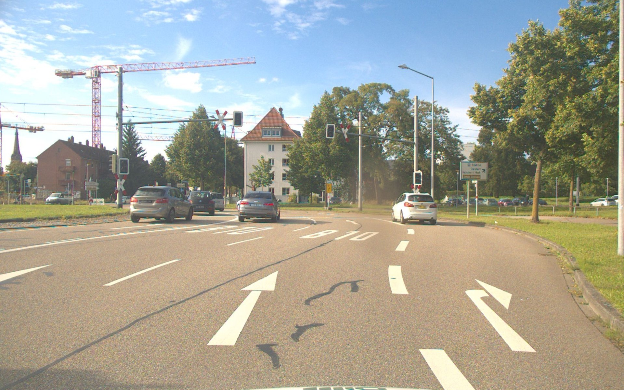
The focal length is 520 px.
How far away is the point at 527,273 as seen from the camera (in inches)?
404

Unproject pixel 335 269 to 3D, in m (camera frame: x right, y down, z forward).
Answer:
(0.36, 1.46, 10.41)

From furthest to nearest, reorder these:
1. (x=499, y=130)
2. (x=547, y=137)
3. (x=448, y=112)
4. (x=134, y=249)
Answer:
(x=448, y=112), (x=499, y=130), (x=547, y=137), (x=134, y=249)

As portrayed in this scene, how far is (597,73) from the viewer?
16.1 metres

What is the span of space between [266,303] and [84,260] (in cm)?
581

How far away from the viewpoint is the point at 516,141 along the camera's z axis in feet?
93.9

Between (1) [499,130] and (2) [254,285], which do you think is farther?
(1) [499,130]

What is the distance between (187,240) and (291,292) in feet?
27.7

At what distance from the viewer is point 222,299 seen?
7459mm

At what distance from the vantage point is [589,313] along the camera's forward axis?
7.12 metres

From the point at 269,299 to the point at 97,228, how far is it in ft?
47.0

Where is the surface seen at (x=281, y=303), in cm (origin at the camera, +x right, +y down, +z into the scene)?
(-48, 145, 718)

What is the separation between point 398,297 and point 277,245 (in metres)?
7.15

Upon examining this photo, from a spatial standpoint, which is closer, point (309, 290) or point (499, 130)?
point (309, 290)

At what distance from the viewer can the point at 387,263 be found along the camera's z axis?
37.0 feet

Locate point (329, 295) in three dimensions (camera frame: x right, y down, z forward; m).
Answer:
(0.18, 1.45, 7.70)

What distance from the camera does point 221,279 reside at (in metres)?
9.12

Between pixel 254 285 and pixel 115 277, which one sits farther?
pixel 115 277

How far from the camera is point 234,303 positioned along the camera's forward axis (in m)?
7.23

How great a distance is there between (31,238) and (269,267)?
8.96 metres

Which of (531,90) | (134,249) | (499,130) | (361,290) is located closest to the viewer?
(361,290)

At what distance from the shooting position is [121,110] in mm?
33157

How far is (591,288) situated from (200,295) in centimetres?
602
